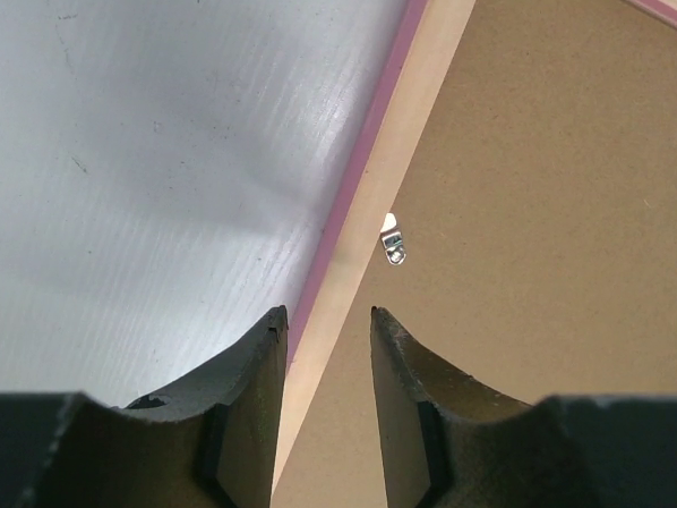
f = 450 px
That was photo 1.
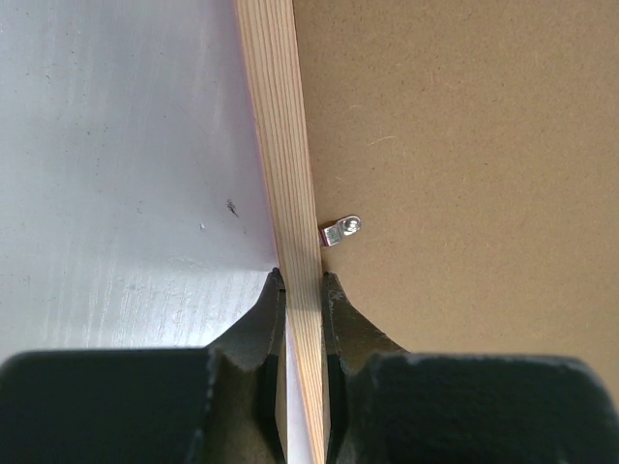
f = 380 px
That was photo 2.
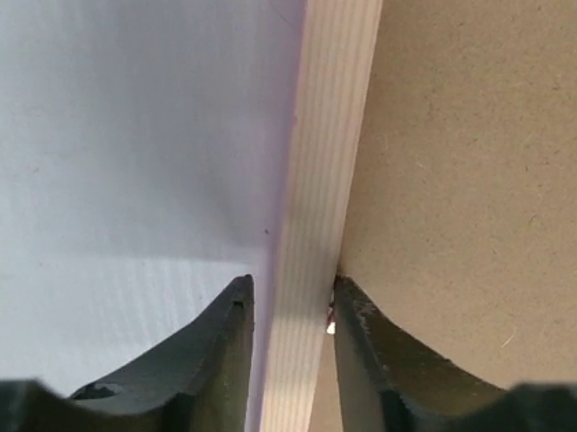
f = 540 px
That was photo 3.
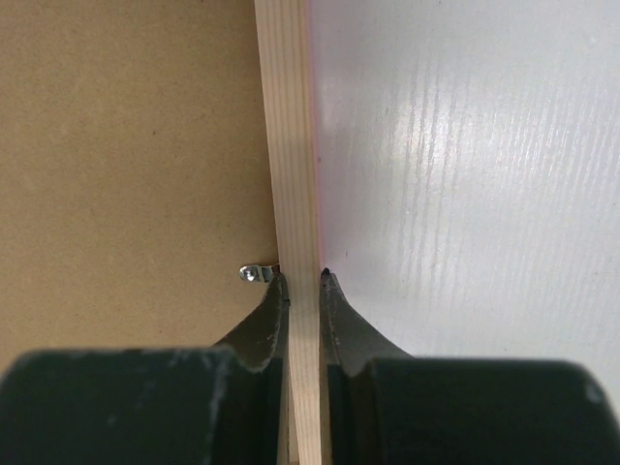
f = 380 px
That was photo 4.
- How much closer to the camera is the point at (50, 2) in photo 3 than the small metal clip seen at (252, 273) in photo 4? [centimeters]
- 3.8 cm.
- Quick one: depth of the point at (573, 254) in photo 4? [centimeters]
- 15.1 cm.
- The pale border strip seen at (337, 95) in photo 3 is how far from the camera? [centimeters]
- 12.2 cm.
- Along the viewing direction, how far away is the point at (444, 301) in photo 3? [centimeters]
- 16.6 cm.
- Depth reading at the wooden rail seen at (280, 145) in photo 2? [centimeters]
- 12.8 cm.
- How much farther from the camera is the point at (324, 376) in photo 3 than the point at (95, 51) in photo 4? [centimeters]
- 3.8 cm.
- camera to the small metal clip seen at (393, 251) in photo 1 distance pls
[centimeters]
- 18.3 cm.
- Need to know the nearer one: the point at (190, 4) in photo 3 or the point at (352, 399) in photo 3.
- The point at (352, 399) in photo 3.
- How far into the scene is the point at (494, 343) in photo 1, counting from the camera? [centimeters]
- 21.7 cm.
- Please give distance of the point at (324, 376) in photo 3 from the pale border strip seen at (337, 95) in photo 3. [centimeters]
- 9.6 cm.
